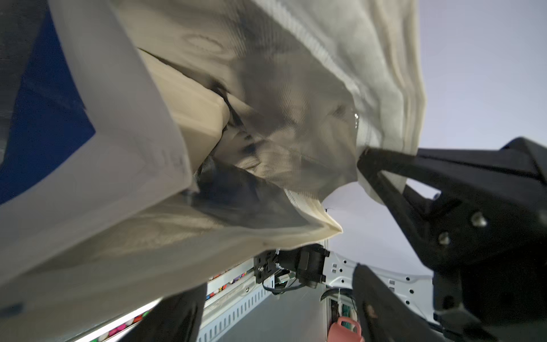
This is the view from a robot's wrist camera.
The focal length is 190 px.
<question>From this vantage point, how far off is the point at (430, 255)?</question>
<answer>The point at (430, 255) has a depth from the camera of 97 millimeters.</answer>
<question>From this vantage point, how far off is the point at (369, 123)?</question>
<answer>The point at (369, 123) has a depth from the camera of 108 millimeters.</answer>
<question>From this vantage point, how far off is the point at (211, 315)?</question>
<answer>The point at (211, 315) has a depth from the camera of 361 millimeters.</answer>
